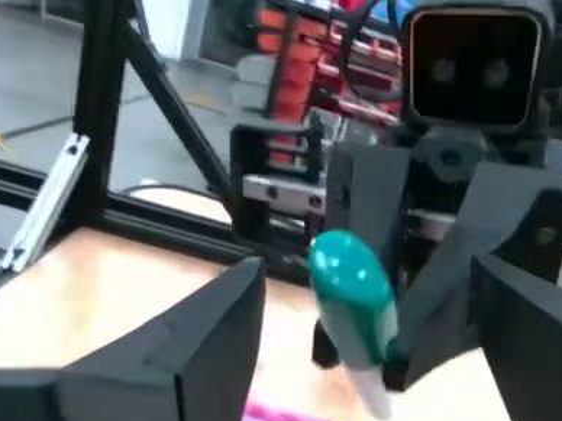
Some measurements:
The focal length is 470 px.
As far as I can tell, the teal cap at pixel [352, 282] is 0.090 m from the camera.
The distance of the teal cap at pixel [352, 282] from pixel [274, 138] is about 0.120 m.
Of pixel [397, 255] and pixel [319, 39], the one sitting further away is pixel [319, 39].
Looking through the camera, pixel [274, 138] is about 0.200 m away.
Pixel [197, 272] sits 0.525 m from the camera.
Seen from the camera, pixel [493, 165] lies at a depth of 0.140 m.
